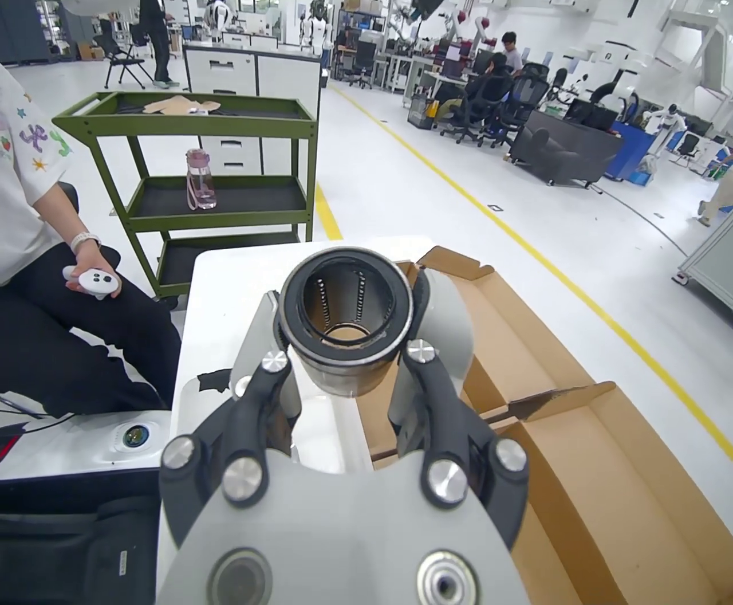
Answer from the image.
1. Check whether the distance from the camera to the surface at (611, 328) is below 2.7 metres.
Yep.
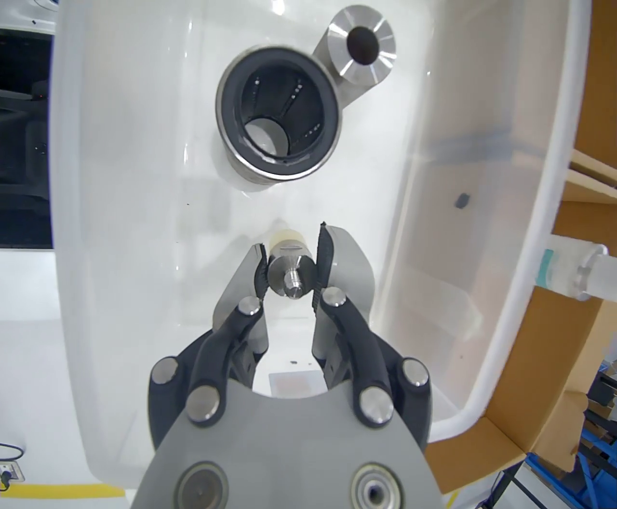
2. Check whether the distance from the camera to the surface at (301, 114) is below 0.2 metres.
Yep.
